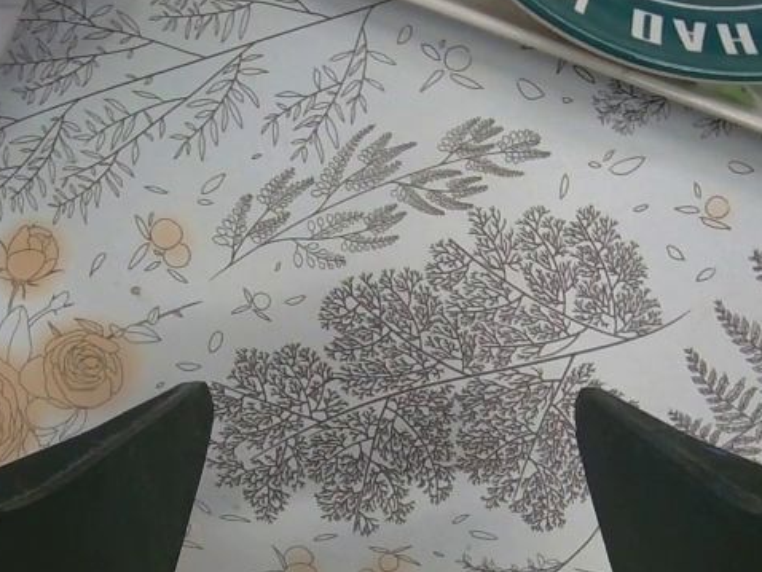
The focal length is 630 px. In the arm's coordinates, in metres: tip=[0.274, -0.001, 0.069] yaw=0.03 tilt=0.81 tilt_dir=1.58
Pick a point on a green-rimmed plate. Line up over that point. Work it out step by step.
Green-rimmed plate: pixel (691, 8)
Where the gripper would land: (390, 369)
Error right in the picture ≈ 0.083 m
Error up in the picture ≈ 0.105 m
Picture right, in the arm's axes = (cos(yaw), sin(yaw)) = (cos(0.03), sin(0.03)) = (1.000, 0.030)
Picture up, in the arm's axes = (-sin(yaw), cos(yaw)) = (-0.030, 1.000)
Move = error right * picture right + error up * picture up = 0.083 * (1.000, 0.030) + 0.105 * (-0.030, 1.000) = (0.080, 0.107) m
Goal = tip + move = (0.274, -0.001) + (0.080, 0.107) = (0.354, 0.106) m
Length of the move = sqrt(0.080^2 + 0.107^2) = 0.134 m
Lined up before moving (within 0.02 m)? 0.134 >= 0.02, so no
